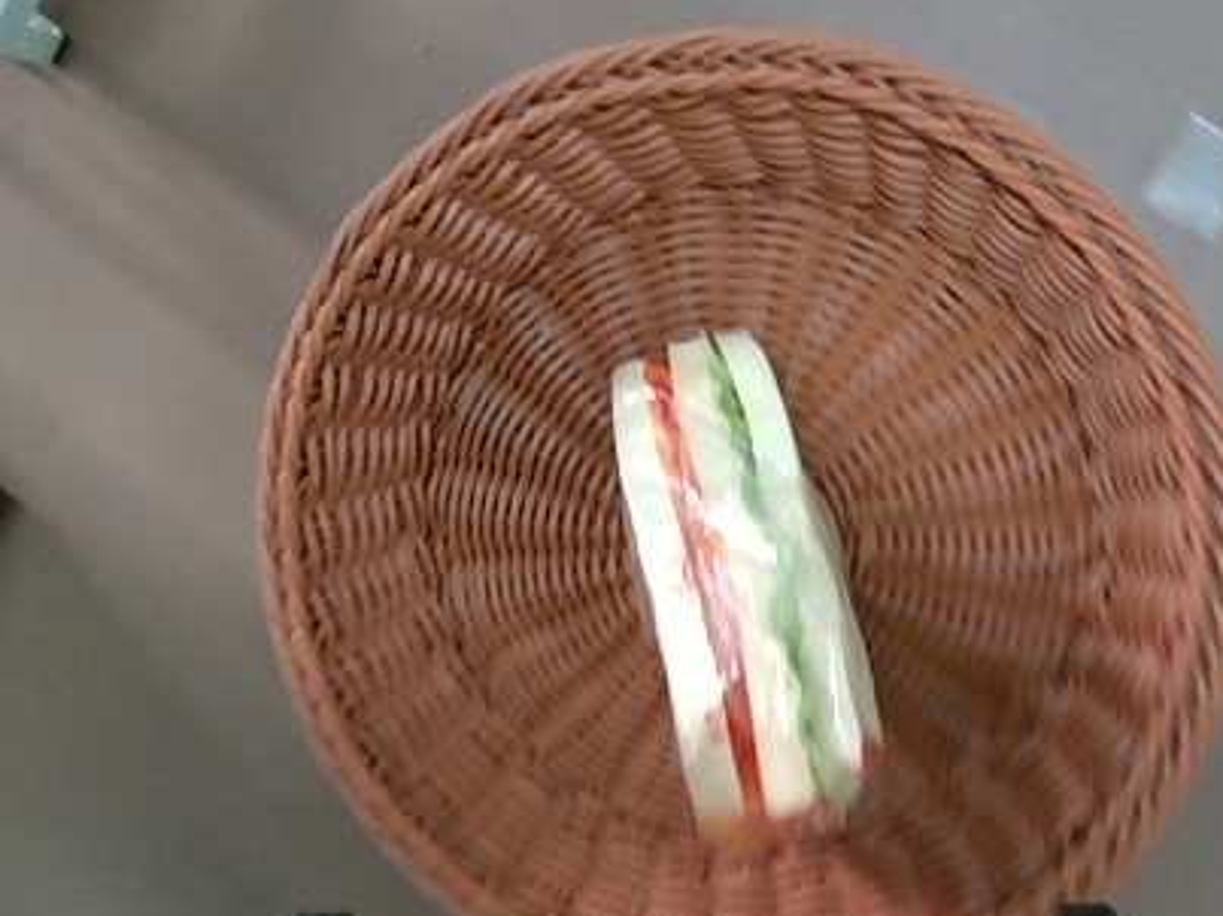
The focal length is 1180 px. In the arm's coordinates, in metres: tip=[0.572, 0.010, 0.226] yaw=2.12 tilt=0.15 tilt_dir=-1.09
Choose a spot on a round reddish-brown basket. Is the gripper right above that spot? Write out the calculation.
Round reddish-brown basket: at (1024, 356)
Spot straight below the gripper: (819, 609)
Offset right in the picture: about 0.056 m
Offset up in the picture: about 0.062 m
Picture right, in the arm's axes = (cos(yaw), sin(yaw)) = (cos(2.12), sin(2.12)) = (-0.522, 0.853)
Picture up, in the arm's axes = (-sin(yaw), cos(yaw)) = (-0.853, -0.522)
Move = offset right * picture right + offset up * picture up = 0.056 * (-0.522, 0.853) + 0.062 * (-0.853, -0.522) = (-0.082, 0.015) m
New position = tip + move = (0.572, 0.010) + (-0.082, 0.015) = (0.490, 0.025) m
Length of the move = sqrt((-0.082)^2 + 0.015^2) = 0.083 m
Lined up (within 0.02 m)? 0.083 >= 0.02, so no
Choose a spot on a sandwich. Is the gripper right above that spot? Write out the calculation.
Sandwich: at (738, 583)
Spot straight below the gripper: (819, 609)
Offset right in the picture: about -0.021 m
Offset up in the picture: about 0.007 m
Picture right, in the arm's axes = (cos(yaw), sin(yaw)) = (cos(2.12), sin(2.12)) = (-0.522, 0.853)
Picture up, in the arm's axes = (-sin(yaw), cos(yaw)) = (-0.853, -0.522)
Move = offset right * picture right + offset up * picture up = -0.021 * (-0.522, 0.853) + 0.007 * (-0.853, -0.522) = (0.005, -0.022) m
New position = tip + move = (0.572, 0.010) + (0.005, -0.022) = (0.577, -0.012) m
Length of the move = sqrt(0.005^2 + (-0.022)^2) = 0.023 m
Lined up (within 0.02 m)? 0.023 >= 0.02, so no
